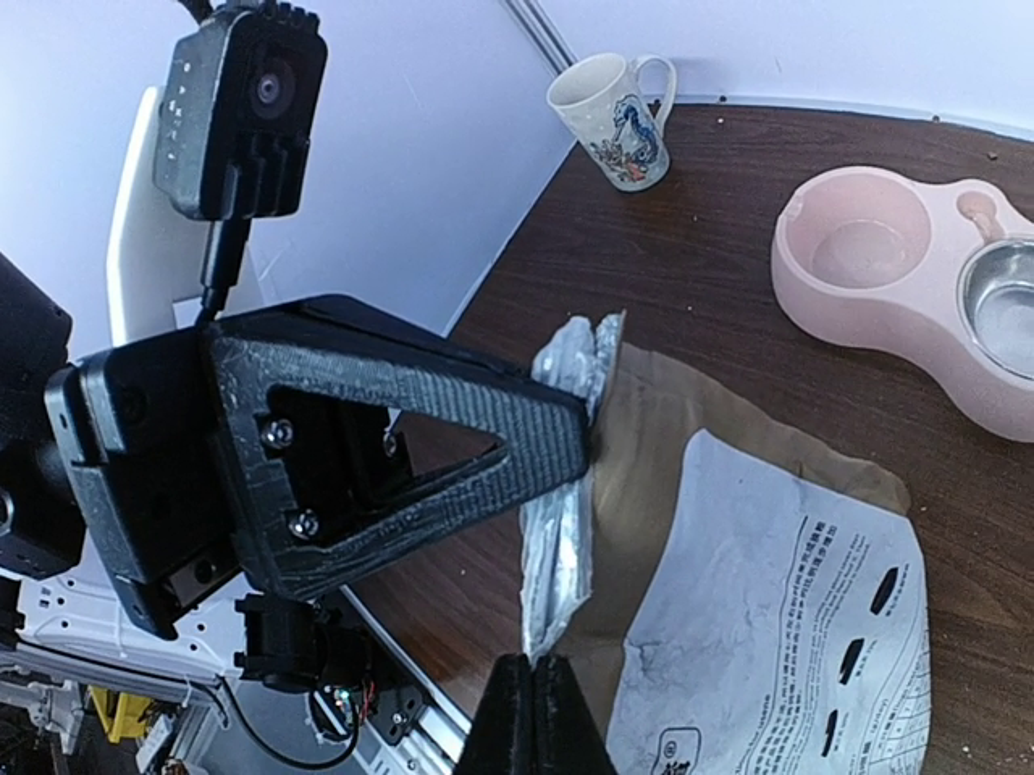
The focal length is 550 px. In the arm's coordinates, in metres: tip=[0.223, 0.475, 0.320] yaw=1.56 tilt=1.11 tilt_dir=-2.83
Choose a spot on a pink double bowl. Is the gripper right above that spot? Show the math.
Pink double bowl: pixel (924, 267)
Spot straight below the gripper: (777, 679)
Error right in the image ≈ 0.182 m
Error up in the image ≈ 0.238 m
Image right, in the arm's axes = (cos(yaw), sin(yaw)) = (cos(1.56), sin(1.56)) = (0.011, 1.000)
Image up, in the arm's axes = (-sin(yaw), cos(yaw)) = (-1.000, 0.011)
Move = error right × image right + error up × image up = 0.182 × (0.011, 1.000) + 0.238 × (-1.000, 0.011) = (-0.236, 0.185) m
New position = tip + move = (0.223, 0.475) + (-0.236, 0.185) = (-0.013, 0.660) m
Length of the move = √((-0.236)² + 0.185²) = 0.300 m
Lined up (within 0.02 m)? 0.300 ≥ 0.02, so no
